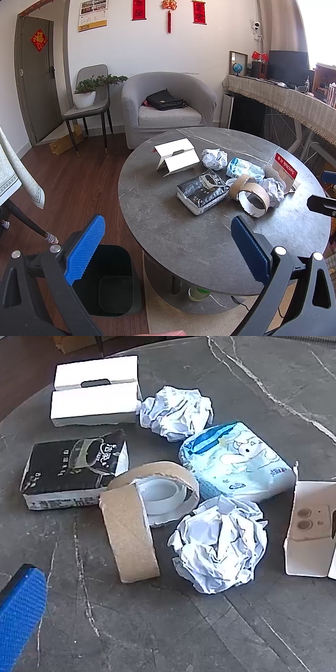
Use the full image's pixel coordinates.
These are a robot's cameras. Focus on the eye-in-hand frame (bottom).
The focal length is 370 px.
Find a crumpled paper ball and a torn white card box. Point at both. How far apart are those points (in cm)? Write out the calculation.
Crumpled paper ball: pixel (221, 546), depth ≈ 18.3 cm
Torn white card box: pixel (328, 532), depth ≈ 21.6 cm
Offset across the image ≈ 7.0 cm
Depth offset = 21.6 - 18.3 = 3.3 cm
Straight-line distance = sqrt(offset across the image^2 + depth offset^2) = sqrt(7.0^2 + 3.3^2) = 7.7 cm
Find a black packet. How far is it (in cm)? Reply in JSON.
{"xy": [73, 466], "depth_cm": 25.1}
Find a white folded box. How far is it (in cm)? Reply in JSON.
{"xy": [96, 398], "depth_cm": 30.5}
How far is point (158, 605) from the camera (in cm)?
19.4
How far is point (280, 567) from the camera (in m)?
0.207
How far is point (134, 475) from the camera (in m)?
0.223
